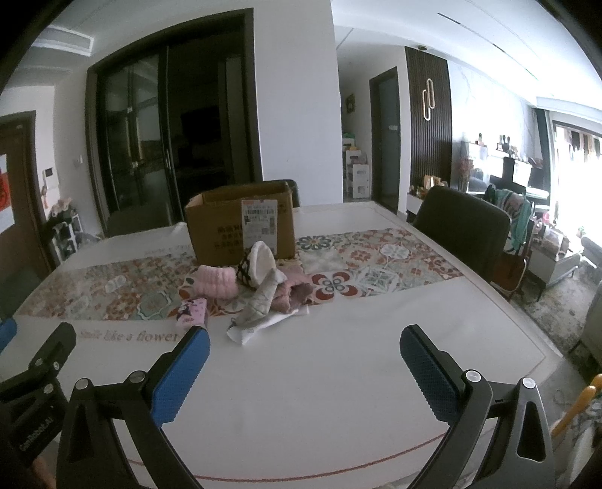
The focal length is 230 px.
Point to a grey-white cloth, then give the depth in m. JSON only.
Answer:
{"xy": [263, 304], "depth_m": 0.309}

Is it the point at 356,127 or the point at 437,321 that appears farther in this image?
the point at 356,127

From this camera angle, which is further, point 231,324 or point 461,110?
point 461,110

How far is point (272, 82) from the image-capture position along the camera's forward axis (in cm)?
127.5

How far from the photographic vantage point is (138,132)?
52.73 inches

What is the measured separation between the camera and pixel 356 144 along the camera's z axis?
3781mm

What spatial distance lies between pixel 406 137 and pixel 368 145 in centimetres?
117.7

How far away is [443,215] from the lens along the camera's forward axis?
2.032ft

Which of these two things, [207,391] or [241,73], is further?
[241,73]

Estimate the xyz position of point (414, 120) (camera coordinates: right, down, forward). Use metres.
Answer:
(1.311, -1.646, 2.169)

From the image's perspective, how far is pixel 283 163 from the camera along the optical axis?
157.1cm

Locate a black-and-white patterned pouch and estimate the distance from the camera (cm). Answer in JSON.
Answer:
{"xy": [256, 263], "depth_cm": 41.5}

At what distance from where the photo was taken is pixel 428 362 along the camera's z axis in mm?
75

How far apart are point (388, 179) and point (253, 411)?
360.4cm

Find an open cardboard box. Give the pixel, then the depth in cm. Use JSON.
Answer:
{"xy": [240, 225], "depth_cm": 47.8}

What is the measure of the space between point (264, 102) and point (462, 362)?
5.666 feet

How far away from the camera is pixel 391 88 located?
245.6 centimetres

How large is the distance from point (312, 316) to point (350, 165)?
12.255 feet

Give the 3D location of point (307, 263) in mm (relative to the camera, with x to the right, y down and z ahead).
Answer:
(6, 10, 512)

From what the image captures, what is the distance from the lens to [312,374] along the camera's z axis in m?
0.265

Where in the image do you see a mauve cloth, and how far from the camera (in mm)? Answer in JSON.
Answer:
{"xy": [292, 293], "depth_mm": 372}

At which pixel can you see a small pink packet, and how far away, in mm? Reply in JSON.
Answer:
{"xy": [193, 313], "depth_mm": 334}

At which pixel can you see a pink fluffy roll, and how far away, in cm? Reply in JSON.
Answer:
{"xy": [216, 282], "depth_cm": 37.3}
